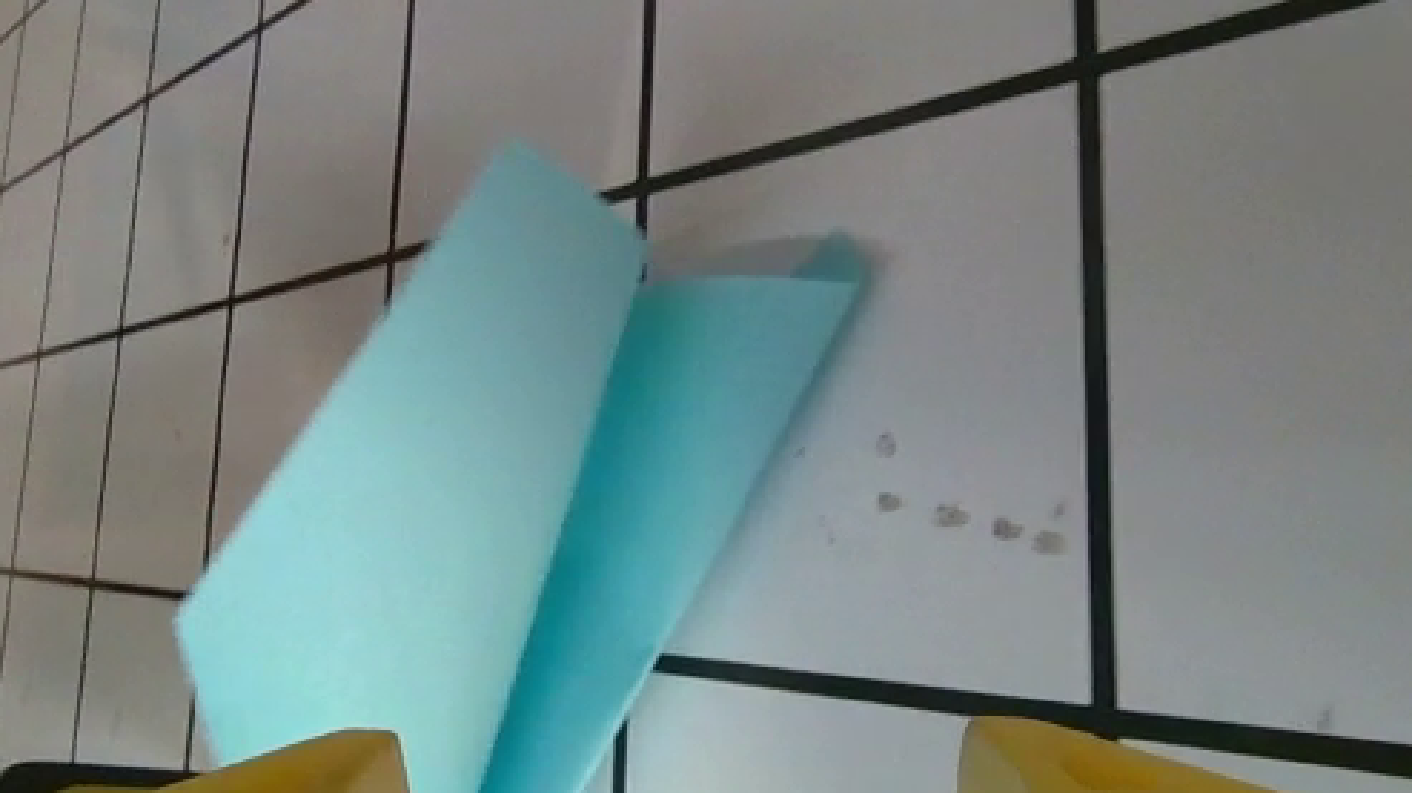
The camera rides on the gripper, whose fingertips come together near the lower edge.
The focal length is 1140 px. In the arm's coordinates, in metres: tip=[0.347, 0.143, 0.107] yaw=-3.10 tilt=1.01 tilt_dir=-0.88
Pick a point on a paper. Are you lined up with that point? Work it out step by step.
Paper: pixel (465, 568)
Where the gripper would land if lowered straight down: (1143, 738)
Gap right in the picture ≈ -0.094 m
Gap up in the picture ≈ 0.028 m
Picture right, in the arm's axes = (cos(yaw), sin(yaw)) = (cos(-3.10), sin(-3.10)) = (-0.999, -0.042)
Picture up, in the arm's axes = (-sin(yaw), cos(yaw)) = (0.042, -0.999)
Move = gap right × picture right + gap up × picture up = -0.094 × (-0.999, -0.042) + 0.028 × (0.042, -0.999) = (0.095, -0.024) m
Goal = tip + move = (0.347, 0.143) + (0.095, -0.024) = (0.442, 0.119) m
Distance to move = √(0.095² + (-0.024)²) = 0.098 m
Lined up (within 0.02 m)? 0.098 ≥ 0.02, so no
